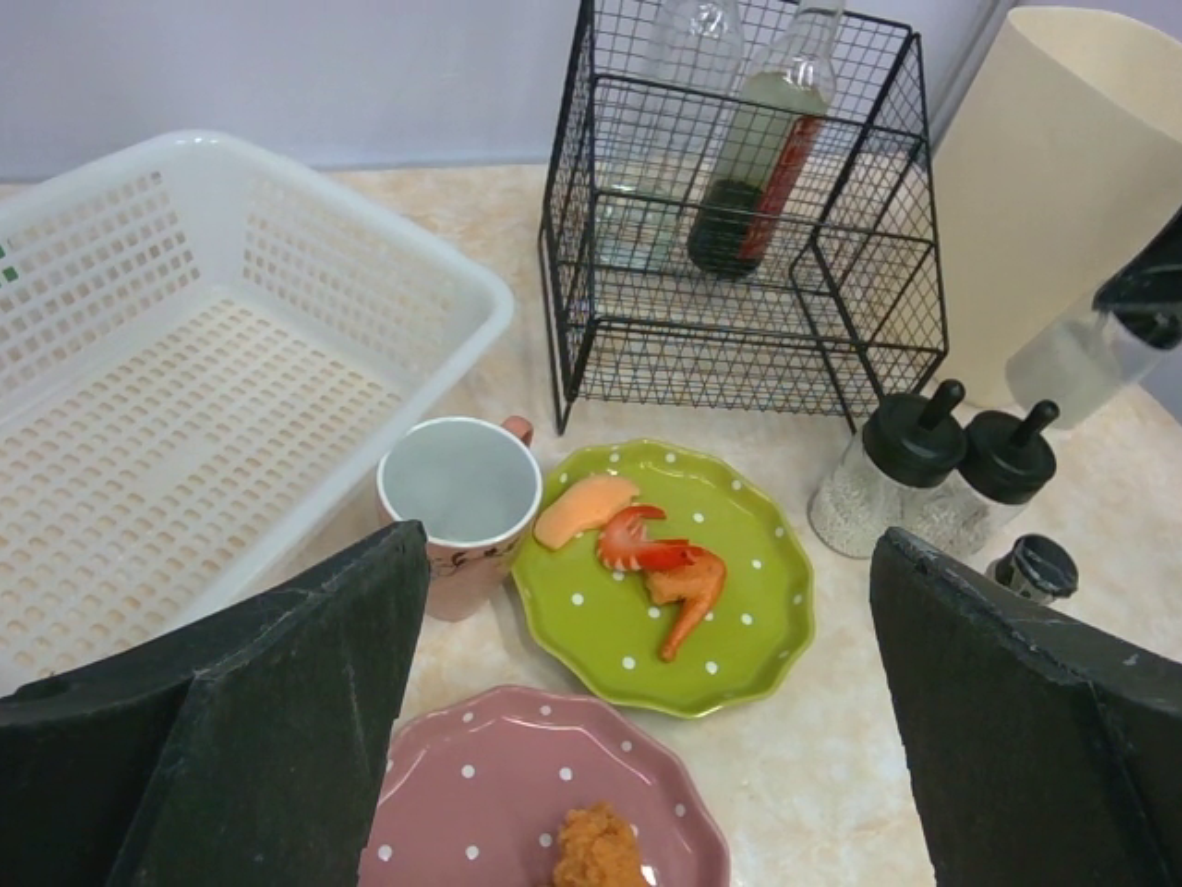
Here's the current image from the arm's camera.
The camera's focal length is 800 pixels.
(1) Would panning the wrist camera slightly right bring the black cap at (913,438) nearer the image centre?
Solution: yes
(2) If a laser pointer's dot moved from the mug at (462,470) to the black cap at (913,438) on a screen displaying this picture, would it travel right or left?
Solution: right
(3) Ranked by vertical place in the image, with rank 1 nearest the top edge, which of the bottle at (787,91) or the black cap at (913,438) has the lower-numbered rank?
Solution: the bottle
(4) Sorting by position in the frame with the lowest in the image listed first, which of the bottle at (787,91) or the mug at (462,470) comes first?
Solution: the mug
